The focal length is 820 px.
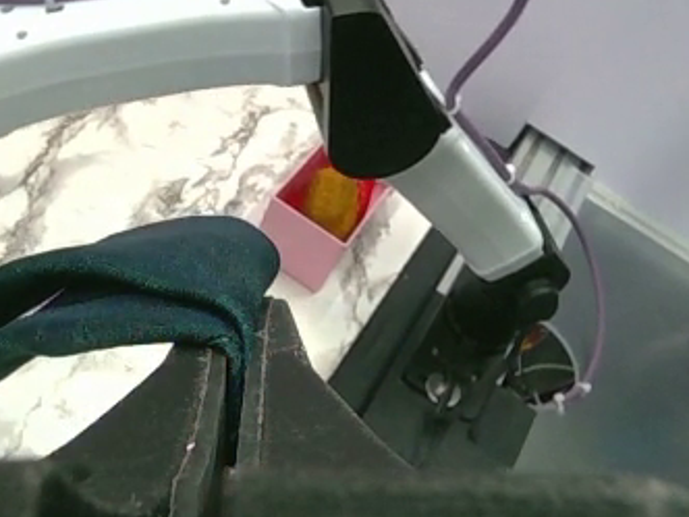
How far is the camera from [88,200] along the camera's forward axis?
67.9 cm

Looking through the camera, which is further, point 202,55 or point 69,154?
point 69,154

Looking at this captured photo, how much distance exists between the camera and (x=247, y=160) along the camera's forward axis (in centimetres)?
77.7

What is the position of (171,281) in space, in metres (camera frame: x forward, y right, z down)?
(0.124, -0.027, 0.003)

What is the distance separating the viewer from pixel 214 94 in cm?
81.4

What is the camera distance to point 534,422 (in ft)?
2.344

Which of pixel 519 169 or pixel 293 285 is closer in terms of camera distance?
pixel 293 285

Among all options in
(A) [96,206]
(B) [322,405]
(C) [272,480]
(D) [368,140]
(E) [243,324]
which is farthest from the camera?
(A) [96,206]

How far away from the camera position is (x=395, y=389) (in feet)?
2.245

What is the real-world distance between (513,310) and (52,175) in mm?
402

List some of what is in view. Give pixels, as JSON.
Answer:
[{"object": "tie", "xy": [129, 291]}]

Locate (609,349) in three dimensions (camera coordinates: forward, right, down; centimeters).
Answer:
(80.0, 25.0, 8.6)

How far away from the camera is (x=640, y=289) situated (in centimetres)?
87.0

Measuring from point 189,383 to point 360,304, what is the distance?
629mm

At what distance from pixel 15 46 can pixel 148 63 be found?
0.192 feet

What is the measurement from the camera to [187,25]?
1.156ft

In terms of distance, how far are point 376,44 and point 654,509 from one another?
13.67 inches

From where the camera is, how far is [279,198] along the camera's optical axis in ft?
2.218
